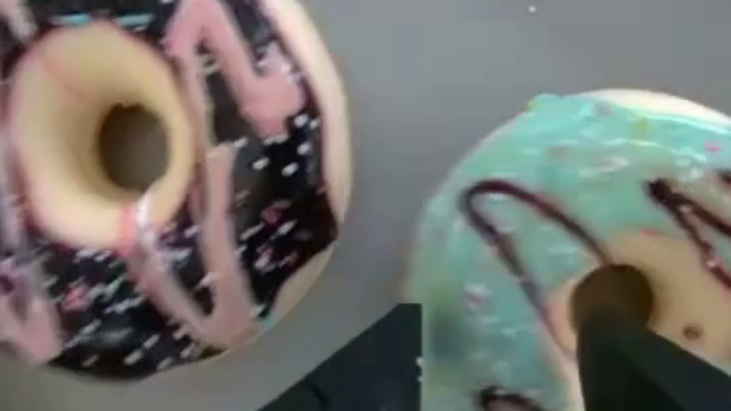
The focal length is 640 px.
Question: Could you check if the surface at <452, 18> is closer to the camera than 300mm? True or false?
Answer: true

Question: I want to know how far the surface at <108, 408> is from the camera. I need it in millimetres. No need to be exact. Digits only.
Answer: 132

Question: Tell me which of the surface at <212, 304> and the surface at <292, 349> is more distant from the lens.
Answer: surface at <292, 349>

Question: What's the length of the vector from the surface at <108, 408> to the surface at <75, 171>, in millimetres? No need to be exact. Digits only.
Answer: 51

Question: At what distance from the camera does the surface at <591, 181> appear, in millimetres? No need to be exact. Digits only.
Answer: 104

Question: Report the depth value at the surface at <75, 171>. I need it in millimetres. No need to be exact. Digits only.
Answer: 110

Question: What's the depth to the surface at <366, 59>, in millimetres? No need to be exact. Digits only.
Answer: 132

